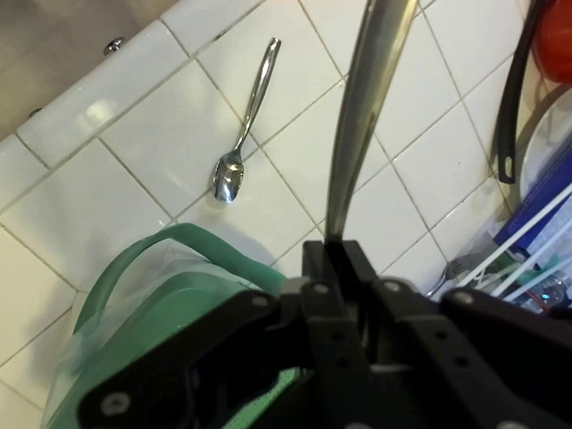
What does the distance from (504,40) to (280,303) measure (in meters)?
0.524

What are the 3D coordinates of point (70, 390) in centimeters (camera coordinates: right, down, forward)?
(-10.0, 8.2, 19.6)

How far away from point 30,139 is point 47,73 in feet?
3.103

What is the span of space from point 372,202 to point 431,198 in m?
0.085

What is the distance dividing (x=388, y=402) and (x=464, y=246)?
0.556m

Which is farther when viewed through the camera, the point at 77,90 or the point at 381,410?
the point at 77,90

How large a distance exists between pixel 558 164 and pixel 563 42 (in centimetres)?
15.0

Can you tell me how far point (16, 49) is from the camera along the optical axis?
1.093 meters

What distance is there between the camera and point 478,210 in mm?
583

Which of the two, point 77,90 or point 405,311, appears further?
point 77,90

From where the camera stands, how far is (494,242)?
581 millimetres

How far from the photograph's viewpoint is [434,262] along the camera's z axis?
0.578 m

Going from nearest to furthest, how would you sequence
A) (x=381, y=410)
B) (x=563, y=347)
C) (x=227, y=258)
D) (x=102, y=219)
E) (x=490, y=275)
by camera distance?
(x=381, y=410) < (x=563, y=347) < (x=227, y=258) < (x=102, y=219) < (x=490, y=275)

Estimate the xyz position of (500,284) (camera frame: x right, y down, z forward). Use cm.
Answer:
(24.7, 8.1, 52.5)

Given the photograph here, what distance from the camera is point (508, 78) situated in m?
0.541

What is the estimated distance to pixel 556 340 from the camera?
0.107 m

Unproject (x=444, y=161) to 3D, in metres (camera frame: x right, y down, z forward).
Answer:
(0.188, -0.063, 0.537)

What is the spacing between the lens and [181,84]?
38.9 centimetres

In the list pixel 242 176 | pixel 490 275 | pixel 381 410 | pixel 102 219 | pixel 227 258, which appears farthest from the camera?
pixel 490 275

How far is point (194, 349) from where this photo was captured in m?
0.099

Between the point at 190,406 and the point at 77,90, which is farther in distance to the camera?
the point at 77,90

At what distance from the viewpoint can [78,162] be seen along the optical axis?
37.3 cm

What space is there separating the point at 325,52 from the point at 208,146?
14.9cm
